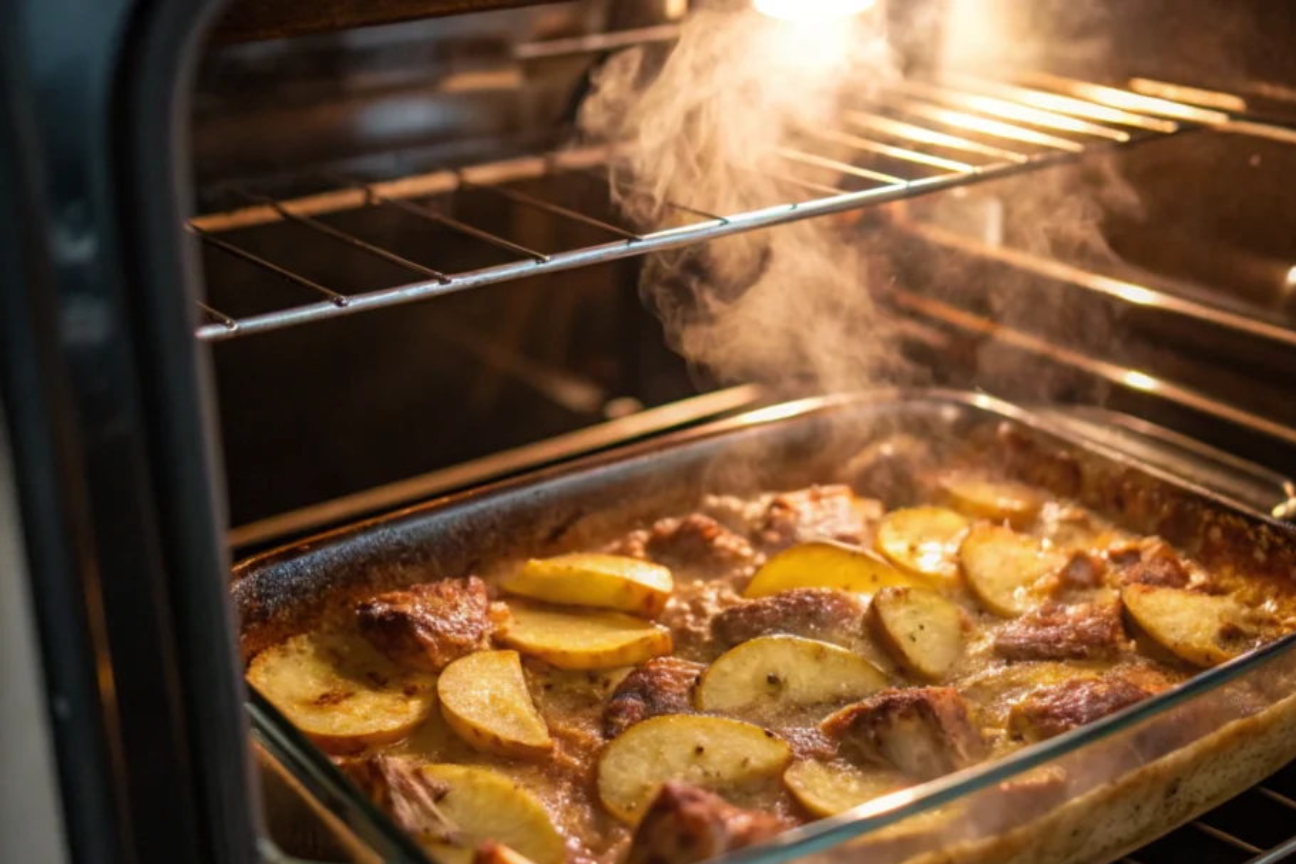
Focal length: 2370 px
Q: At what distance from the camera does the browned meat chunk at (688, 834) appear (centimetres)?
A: 64.2 cm
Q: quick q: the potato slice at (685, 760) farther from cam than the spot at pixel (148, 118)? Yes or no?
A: yes
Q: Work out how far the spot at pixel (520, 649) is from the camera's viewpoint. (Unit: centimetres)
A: 79.2 cm
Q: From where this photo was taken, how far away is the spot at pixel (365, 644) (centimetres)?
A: 79.5 cm
